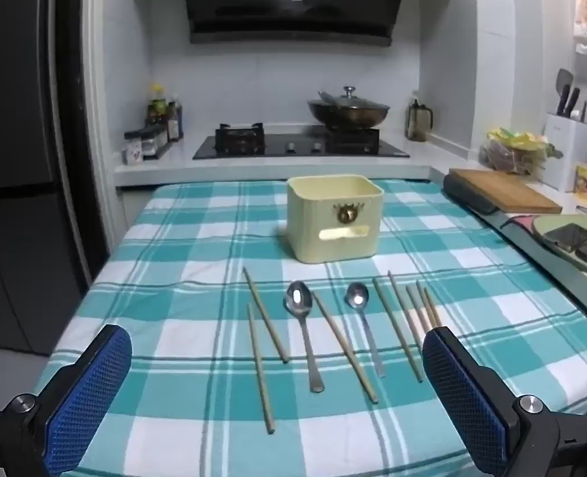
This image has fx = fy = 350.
**distance from camera to the point at (280, 145) (m)?**
~1.292 m

**How far away does the point at (59, 348) sit from the point where this was shot (m)?**
~0.394 m

**What is the depth separation between the point at (394, 239) and the point at (25, 342), the farther of the two (m)?**
~0.452 m

**I need the actual distance from the point at (25, 342) to the point at (317, 245), not the on-screen one. Use m.**
~1.449 m

**what is distance of the point at (83, 167) to the camera
Use m.**
~0.899 m

**How far is the point at (367, 44) located from the point at (394, 239) (m)?**
~1.158 m

**Which one is farther, camera-wise: the point at (367, 44) or the point at (317, 245)?**
The point at (367, 44)

